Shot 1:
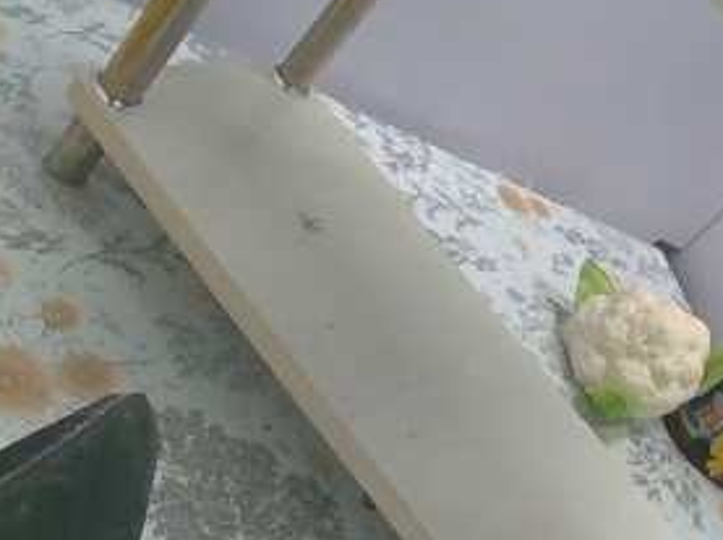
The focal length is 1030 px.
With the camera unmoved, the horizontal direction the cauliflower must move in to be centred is left.
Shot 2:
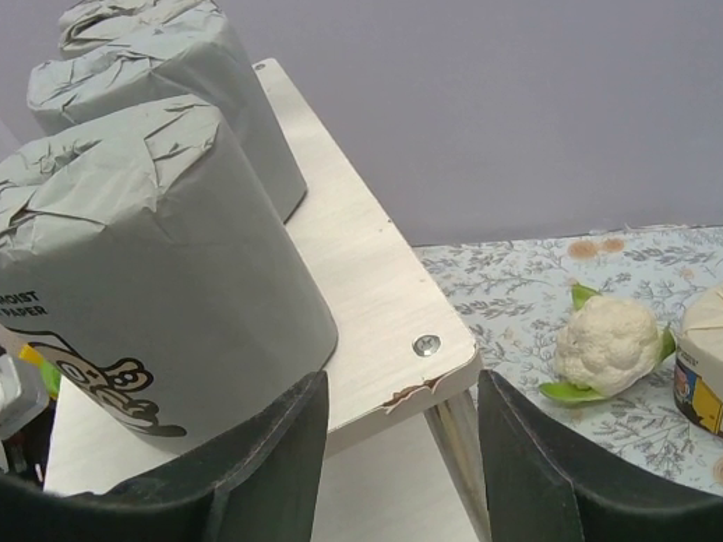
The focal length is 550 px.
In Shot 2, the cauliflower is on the right.
